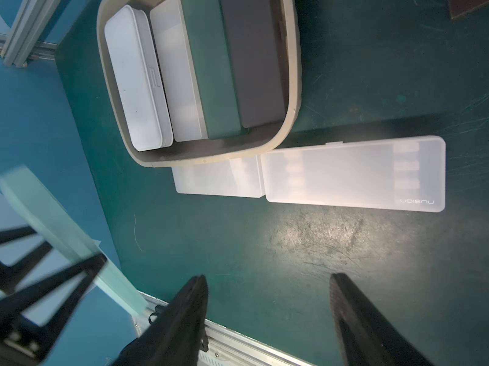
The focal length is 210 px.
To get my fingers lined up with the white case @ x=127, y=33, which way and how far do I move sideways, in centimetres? Left: 20.8 cm.
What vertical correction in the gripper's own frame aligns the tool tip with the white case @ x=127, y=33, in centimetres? Up: 13.0 cm.
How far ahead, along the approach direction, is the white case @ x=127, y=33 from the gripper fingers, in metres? 0.300 m.
